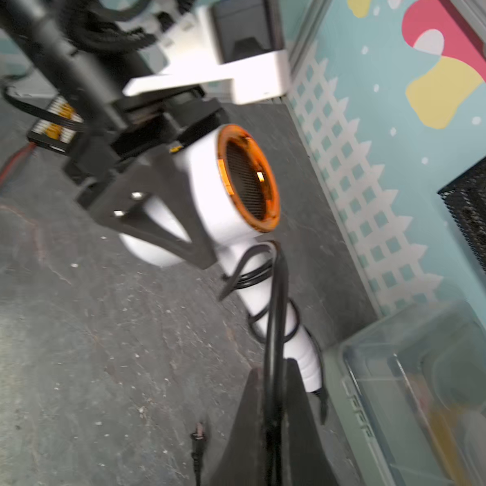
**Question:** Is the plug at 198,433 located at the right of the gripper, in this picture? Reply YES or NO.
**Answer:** NO

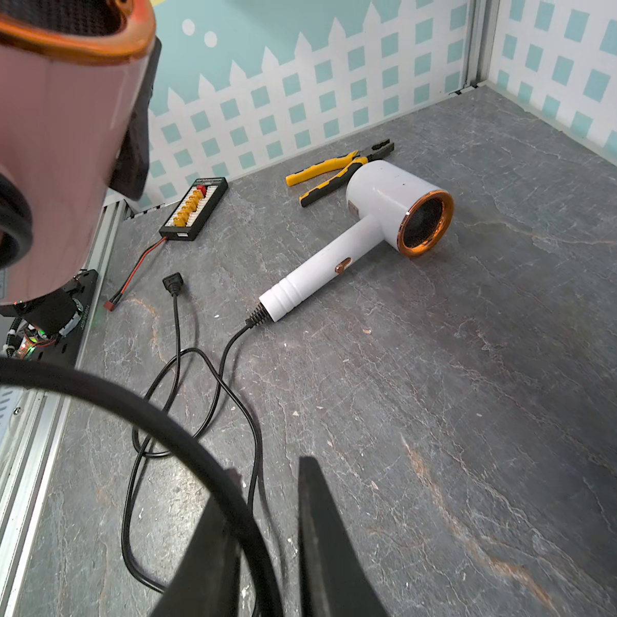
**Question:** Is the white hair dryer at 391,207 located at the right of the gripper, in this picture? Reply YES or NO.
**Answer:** YES

